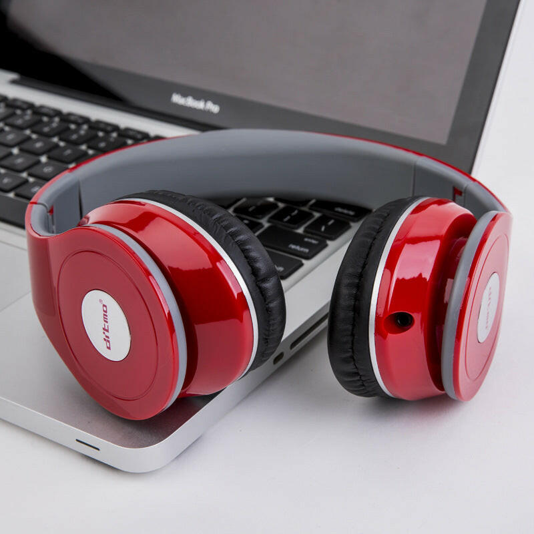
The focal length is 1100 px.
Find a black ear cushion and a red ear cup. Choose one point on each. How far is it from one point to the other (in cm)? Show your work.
Black ear cushion: pixel (360, 301), depth ≈ 36.1 cm
Red ear cup: pixel (165, 302), depth ≈ 34.7 cm
Gap in the image plane ≈ 6.3 cm
Depth gap = 36.1 − 34.7 = 1.4 cm
Total distance = √(gap in the image plane² + depth gap²) = √(6.3² + 1.4²) = 6.5 cm
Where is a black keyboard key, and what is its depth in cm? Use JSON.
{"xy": [291, 242], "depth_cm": 48.2}
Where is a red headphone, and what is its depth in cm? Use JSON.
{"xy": [226, 290], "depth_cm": 34.7}
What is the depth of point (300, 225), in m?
0.500
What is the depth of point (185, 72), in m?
0.612
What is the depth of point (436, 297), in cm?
36.5
